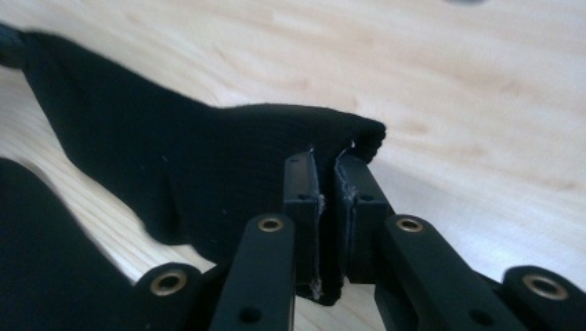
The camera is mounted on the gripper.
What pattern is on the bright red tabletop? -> The surface isn't bright red; it is a pale, light wood color with a grain pattern.
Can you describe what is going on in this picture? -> A black gripper with two jaws is at the edge of a piece of dark, soft fabric. The fabric lies over a pale surface with a wood-grain look. More dark material is visible at the left side of the view.
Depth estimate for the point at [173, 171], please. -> 18.9 centimetres
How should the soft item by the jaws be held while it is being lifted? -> Pinch the fabric firmly, without yanking.
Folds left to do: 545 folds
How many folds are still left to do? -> There are 545 folds left to do.
